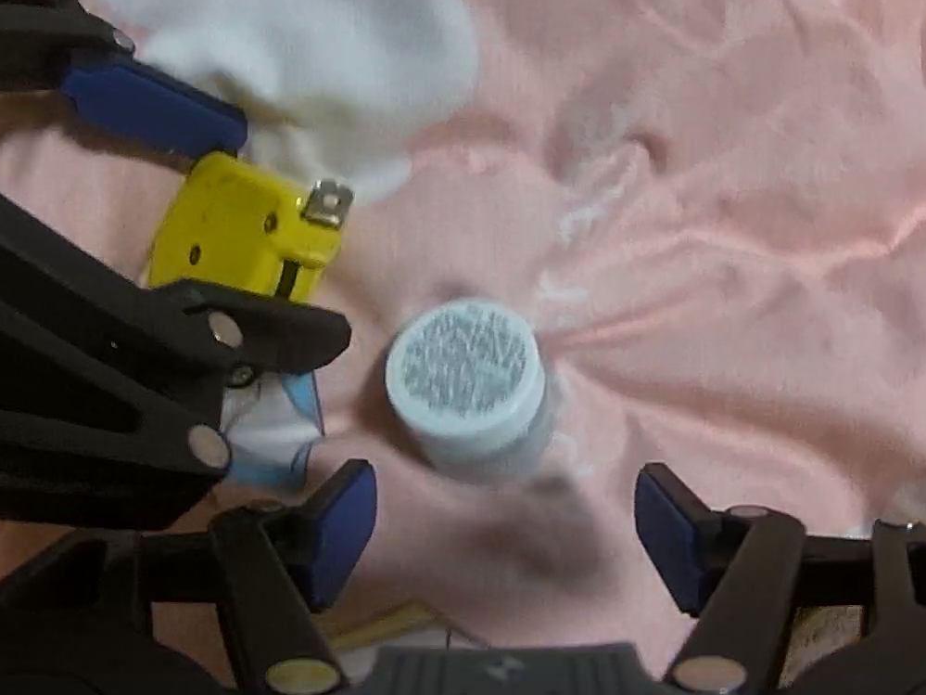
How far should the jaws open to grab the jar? 42 millimetres
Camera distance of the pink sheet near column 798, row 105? 205 millimetres
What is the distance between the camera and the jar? 173 millimetres
